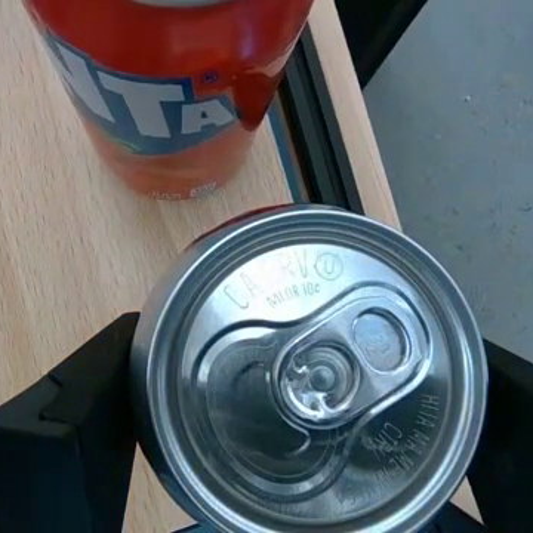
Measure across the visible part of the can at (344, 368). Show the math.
Actual size ≈ 5.9 cm
Endpoints: (131, 368), (486, 368)
Apparent size = 486 - 131 = 355 px
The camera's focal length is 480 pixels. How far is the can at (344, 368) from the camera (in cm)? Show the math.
Distance from the camera = focal length · actual size / apparent size = 480 · 5.9 / 355 = 8.0 cm
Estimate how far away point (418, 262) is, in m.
0.082
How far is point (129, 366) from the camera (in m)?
0.083
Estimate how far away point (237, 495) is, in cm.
7.4
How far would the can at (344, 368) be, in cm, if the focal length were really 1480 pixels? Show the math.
Distance from the camera = focal length · actual size / apparent size = 1480 · 5.9 / 355 = 24.6 cm
